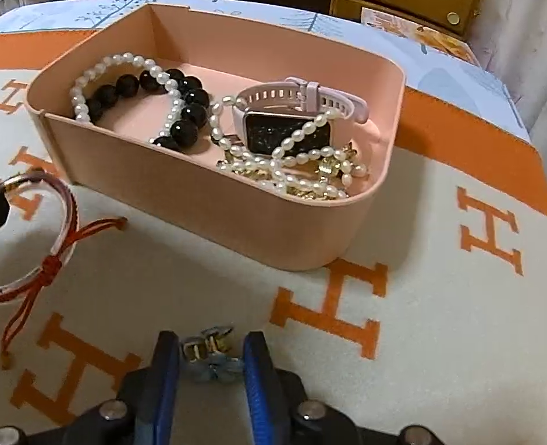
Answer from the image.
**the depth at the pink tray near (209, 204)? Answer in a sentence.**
The distance between the lens and the pink tray near (209, 204) is 5.2 inches.

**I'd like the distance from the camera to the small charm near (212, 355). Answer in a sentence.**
From where the picture was taken, the small charm near (212, 355) is about 4.6 inches away.

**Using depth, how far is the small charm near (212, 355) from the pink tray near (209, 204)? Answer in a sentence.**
From the small charm near (212, 355) to the pink tray near (209, 204) it is 2.2 inches.

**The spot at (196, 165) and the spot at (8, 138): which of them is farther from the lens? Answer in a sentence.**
In terms of distance to the camera, between the spot at (196, 165) and the spot at (8, 138) the larger belongs to the spot at (8, 138).

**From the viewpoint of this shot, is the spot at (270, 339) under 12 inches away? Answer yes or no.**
yes

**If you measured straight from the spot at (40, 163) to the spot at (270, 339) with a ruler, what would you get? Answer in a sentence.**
The actual distance between the spot at (40, 163) and the spot at (270, 339) is close to 6.3 inches.

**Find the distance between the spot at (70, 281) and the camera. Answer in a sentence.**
From the lens, the spot at (70, 281) is about 5.3 inches away.

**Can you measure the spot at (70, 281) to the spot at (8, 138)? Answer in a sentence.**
distance from the spot at (70, 281) to the spot at (8, 138) is roughly 5.1 inches

